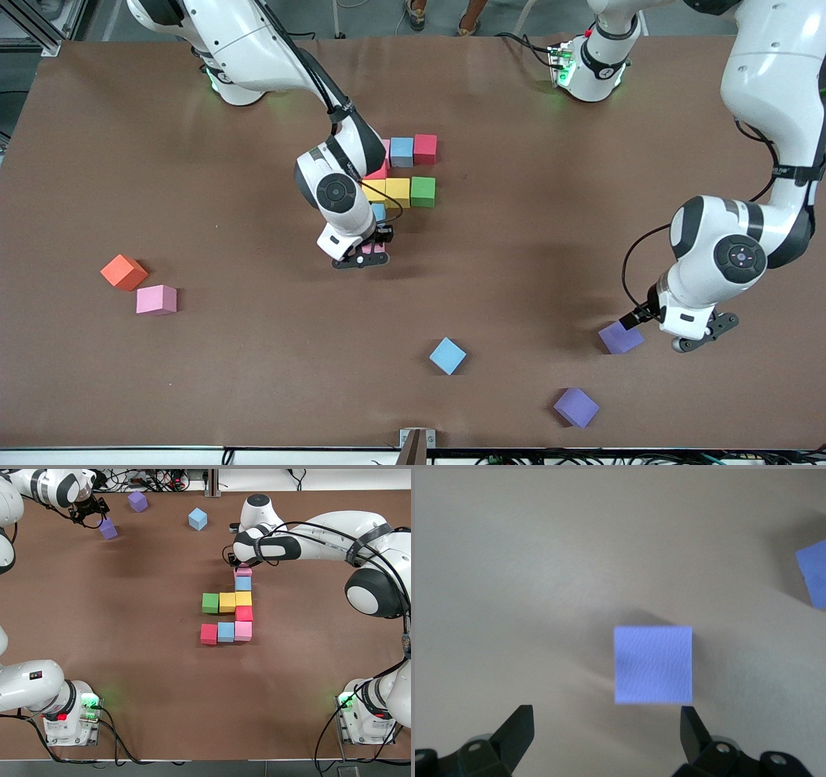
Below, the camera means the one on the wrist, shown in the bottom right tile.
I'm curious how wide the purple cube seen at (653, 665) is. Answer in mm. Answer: 60 mm
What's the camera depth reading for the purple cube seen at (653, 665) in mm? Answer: 195 mm
